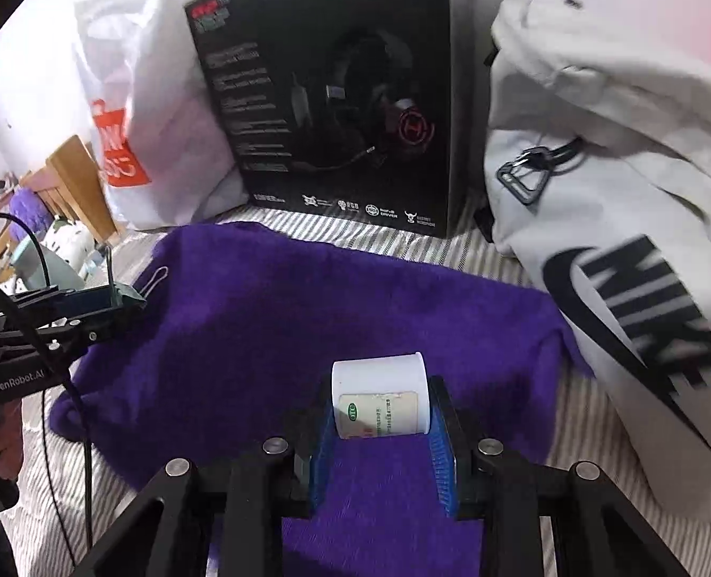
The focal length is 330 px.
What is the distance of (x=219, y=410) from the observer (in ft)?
0.657

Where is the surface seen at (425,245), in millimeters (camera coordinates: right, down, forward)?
(58, -36, 267)

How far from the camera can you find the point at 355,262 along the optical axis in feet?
0.724

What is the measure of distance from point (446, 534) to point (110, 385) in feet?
0.915

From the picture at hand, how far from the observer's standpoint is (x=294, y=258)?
24.0 cm

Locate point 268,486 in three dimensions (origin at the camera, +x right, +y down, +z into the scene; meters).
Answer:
(-0.020, 0.042, 0.059)

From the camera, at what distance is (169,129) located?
237mm

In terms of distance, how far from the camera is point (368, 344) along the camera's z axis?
0.212 m

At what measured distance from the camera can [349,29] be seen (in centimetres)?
15.7

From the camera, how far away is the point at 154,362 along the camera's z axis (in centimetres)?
23.4

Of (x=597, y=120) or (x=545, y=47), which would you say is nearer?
(x=545, y=47)

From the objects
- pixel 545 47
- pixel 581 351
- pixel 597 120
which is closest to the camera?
pixel 545 47

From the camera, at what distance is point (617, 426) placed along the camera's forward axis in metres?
0.145

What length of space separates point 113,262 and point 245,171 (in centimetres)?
23.7

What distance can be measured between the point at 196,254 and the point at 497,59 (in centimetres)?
28.0

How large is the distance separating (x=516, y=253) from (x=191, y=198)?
0.312 metres

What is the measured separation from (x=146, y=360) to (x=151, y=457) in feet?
0.288

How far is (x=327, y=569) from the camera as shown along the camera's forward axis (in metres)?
0.129

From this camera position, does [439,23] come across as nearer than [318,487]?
No

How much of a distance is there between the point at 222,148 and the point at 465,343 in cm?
28.4

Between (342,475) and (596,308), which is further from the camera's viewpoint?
(342,475)

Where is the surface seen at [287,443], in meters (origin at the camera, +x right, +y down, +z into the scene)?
(-0.018, 0.039, 0.076)

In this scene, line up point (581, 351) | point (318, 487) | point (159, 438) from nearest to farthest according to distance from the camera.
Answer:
point (318, 487)
point (581, 351)
point (159, 438)
